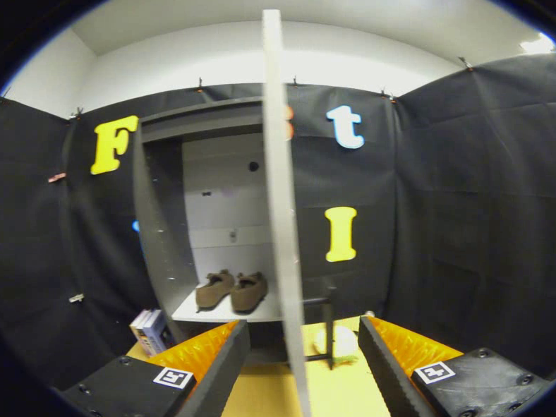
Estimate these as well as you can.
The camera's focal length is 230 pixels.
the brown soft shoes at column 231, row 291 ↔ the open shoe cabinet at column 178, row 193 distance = 41.4 cm
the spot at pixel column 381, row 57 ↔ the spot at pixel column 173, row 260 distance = 175.7 cm
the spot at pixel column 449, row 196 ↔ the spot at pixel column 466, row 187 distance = 11.1 cm
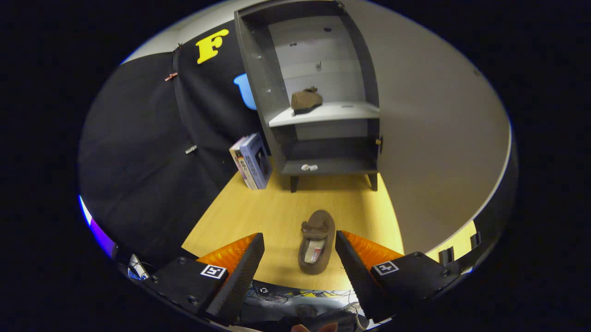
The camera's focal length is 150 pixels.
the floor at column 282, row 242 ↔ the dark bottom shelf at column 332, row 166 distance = 34.1 cm
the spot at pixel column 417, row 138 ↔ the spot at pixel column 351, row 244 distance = 22.1 cm
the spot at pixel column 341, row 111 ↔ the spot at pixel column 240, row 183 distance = 65.3 cm
